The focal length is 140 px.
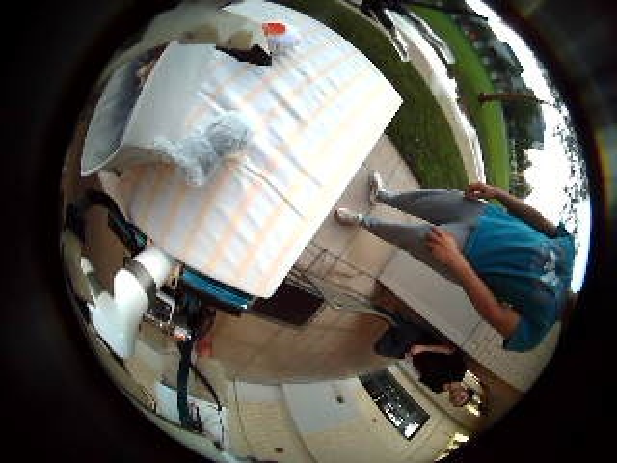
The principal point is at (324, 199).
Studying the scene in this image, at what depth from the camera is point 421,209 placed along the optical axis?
2.392 feet

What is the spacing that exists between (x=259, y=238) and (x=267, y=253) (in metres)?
0.040

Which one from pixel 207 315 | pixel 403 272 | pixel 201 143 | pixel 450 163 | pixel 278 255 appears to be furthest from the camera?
pixel 450 163

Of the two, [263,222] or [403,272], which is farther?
[403,272]

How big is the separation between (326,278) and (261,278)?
112.9cm

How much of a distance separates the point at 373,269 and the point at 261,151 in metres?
1.632

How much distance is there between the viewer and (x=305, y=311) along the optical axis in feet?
2.408

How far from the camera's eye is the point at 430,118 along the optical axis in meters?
1.400

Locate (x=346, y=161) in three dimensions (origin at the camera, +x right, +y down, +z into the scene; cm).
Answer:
(5.4, -12.4, 32.9)

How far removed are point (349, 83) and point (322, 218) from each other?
35.5cm

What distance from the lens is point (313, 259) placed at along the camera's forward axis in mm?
1222

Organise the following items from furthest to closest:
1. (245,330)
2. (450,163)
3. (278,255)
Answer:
(450,163), (245,330), (278,255)

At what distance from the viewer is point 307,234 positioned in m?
0.331

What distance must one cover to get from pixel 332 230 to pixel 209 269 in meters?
1.029

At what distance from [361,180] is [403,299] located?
1.257 m

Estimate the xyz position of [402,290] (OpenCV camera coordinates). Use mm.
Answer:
(823, 799, 1287)

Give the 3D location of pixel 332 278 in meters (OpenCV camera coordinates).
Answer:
(0.093, 0.635, 1.344)

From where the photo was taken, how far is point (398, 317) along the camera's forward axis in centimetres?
128.4

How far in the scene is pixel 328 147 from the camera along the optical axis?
1.004 feet

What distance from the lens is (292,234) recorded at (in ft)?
1.038

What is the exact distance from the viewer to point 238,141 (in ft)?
0.595

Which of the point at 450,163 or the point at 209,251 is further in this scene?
the point at 450,163

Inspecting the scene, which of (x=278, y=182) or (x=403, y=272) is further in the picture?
(x=403, y=272)
